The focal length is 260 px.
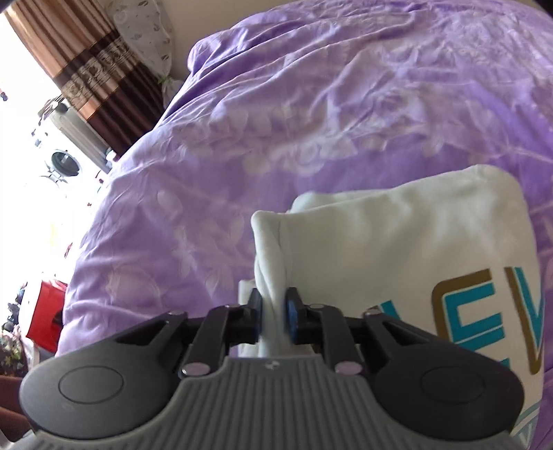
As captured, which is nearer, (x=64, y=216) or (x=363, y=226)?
(x=363, y=226)

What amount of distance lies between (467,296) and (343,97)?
265 mm

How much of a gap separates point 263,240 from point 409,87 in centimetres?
28.4

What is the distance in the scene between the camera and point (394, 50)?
320mm

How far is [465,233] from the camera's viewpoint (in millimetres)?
141

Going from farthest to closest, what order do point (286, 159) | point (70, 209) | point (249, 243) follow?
1. point (70, 209)
2. point (286, 159)
3. point (249, 243)

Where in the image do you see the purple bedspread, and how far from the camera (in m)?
(311, 104), 0.301 m

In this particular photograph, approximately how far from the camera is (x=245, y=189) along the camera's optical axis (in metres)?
0.280

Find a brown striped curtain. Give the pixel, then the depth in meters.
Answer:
(93, 69), 0.902 meters

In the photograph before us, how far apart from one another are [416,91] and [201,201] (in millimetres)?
299

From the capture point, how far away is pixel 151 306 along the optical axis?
22.9 centimetres

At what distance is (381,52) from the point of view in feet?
1.061

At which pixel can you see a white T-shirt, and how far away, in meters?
[408, 242], 0.147 meters

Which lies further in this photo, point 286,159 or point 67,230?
point 67,230

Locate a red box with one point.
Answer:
[45, 311]

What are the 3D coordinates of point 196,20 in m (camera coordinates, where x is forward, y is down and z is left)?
(1.196, -1.371, 0.496)

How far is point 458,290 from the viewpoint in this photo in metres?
0.131

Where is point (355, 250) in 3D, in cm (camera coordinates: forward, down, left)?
(15.3, 1.1, -5.0)

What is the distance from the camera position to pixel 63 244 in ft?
5.788

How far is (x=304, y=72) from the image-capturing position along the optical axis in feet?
1.086

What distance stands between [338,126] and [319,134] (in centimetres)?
2.4
